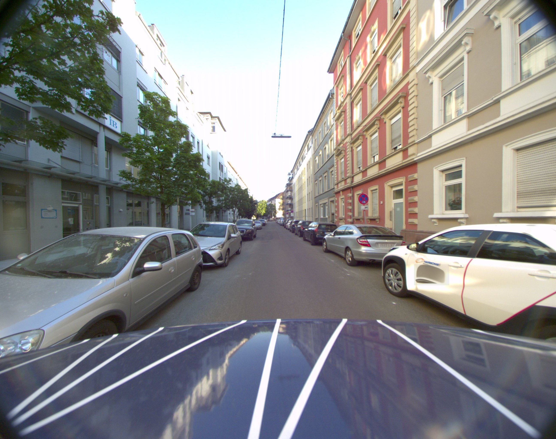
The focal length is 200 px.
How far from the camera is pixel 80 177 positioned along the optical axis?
1037 centimetres

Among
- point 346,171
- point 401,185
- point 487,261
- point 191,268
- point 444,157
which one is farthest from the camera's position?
point 346,171

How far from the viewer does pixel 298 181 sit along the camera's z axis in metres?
48.5

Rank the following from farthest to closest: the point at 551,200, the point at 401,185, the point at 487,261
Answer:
the point at 401,185
the point at 551,200
the point at 487,261

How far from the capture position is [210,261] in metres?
5.96

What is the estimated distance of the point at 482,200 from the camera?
633 cm

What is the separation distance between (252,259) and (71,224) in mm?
11844

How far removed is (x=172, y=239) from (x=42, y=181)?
375 inches

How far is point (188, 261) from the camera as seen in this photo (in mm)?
4179

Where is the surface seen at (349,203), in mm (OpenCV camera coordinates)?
(5974, -1559, 16535)

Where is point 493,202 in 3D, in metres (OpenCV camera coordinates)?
(6.58, -0.60, 5.98)

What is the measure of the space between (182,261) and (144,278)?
1.42 meters

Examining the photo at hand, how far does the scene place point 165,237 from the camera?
389 centimetres

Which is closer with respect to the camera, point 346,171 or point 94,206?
point 94,206

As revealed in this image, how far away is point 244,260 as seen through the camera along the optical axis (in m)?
8.20

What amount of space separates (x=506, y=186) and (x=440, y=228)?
257cm

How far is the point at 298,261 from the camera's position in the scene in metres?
7.83

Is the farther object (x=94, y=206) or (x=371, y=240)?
(x=94, y=206)

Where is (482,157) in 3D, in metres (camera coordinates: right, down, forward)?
(6.55, -2.06, 6.30)

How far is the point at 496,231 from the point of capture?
5945 mm

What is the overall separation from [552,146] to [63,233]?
1798 cm

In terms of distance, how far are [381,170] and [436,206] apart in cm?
475

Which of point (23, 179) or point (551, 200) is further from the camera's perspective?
point (23, 179)
